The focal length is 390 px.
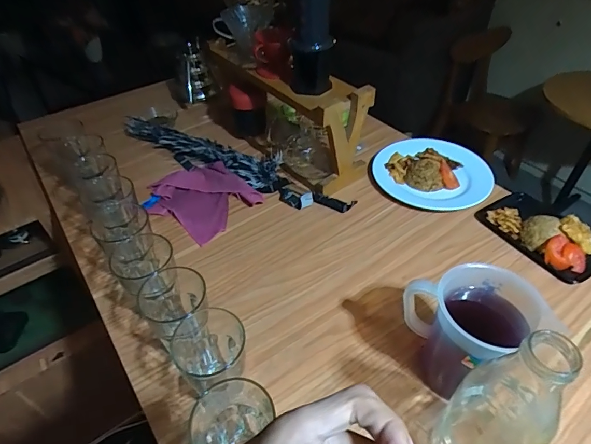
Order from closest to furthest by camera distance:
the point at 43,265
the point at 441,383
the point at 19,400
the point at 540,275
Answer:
1. the point at 441,383
2. the point at 540,275
3. the point at 43,265
4. the point at 19,400

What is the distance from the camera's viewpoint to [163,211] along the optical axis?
80.9 centimetres

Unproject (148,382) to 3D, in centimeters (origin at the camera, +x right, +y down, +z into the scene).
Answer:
(-21.1, 22.9, 55.5)

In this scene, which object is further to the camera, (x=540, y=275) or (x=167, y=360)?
(x=540, y=275)

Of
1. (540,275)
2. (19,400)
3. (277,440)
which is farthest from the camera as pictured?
(19,400)

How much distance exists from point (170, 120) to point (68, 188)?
0.325 m

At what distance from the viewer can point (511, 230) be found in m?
0.739

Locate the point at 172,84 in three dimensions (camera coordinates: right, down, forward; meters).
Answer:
(-0.372, -0.416, 1.171)

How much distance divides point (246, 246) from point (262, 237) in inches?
1.47

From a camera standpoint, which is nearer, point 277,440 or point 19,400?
point 277,440

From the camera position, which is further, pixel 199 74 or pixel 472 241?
pixel 199 74

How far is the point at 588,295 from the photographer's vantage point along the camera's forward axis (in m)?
0.642

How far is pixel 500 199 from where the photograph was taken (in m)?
0.822

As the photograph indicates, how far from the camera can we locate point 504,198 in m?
0.822

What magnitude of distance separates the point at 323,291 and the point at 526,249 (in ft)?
1.271

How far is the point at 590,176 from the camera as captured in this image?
7.235 feet

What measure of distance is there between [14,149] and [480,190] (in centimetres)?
116.0

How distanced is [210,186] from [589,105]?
5.947ft

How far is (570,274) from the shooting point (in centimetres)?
67.2

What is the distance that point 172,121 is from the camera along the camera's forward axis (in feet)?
3.434

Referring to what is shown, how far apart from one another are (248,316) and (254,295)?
0.134 ft

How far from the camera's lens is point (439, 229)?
2.529ft

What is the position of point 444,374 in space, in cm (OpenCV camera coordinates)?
(20.4, 20.9, 53.3)
